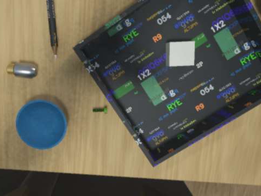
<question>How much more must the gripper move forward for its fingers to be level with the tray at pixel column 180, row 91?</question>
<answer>20.9 centimetres</answer>
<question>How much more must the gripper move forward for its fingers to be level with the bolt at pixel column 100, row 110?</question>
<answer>20.9 centimetres</answer>
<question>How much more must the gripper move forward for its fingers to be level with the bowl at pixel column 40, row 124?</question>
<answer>21.6 centimetres</answer>
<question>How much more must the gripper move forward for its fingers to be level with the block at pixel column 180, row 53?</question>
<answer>18.9 centimetres</answer>
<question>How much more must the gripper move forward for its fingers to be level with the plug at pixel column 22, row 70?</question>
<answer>19.6 centimetres</answer>
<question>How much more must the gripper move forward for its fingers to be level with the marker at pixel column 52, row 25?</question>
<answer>20.7 centimetres</answer>
